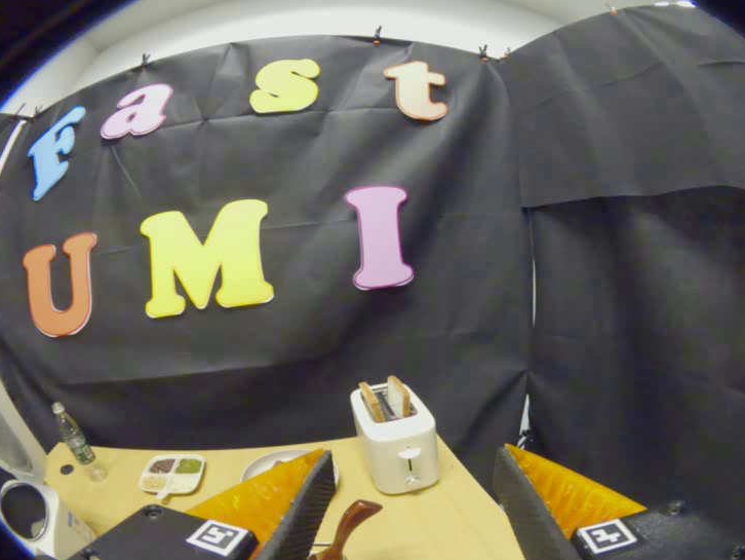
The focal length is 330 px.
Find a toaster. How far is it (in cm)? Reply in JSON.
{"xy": [397, 441], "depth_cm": 49.6}
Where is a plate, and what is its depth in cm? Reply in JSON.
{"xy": [261, 461], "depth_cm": 60.2}
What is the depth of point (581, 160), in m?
0.72
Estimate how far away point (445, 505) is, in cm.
48.4
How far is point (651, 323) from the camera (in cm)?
62.8
